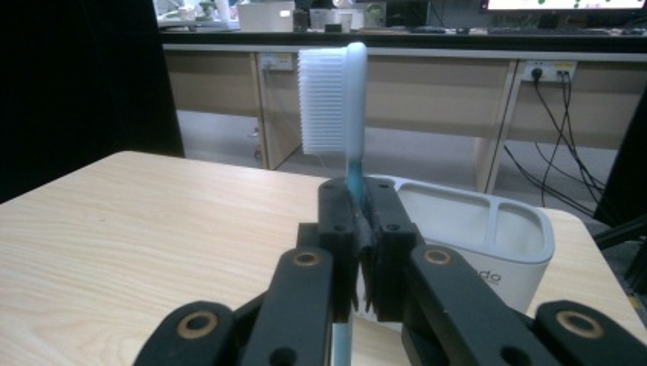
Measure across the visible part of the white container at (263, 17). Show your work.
Physical size ≈ 25.4 cm
Edge pixels: (238, 16), (292, 16)
Size in the image = 292 − 238 = 54 px
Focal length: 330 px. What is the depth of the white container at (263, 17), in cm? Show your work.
Distance = focal length × physical size / size in the image = 330 × 25.4 / 54 = 155.2 cm
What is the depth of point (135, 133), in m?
1.48
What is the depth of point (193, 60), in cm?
176.0
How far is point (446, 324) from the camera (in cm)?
5.6
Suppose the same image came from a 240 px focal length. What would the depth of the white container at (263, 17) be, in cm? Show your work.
Distance = focal length × physical size / size in the image = 240 × 25.4 / 54 = 112.9 cm
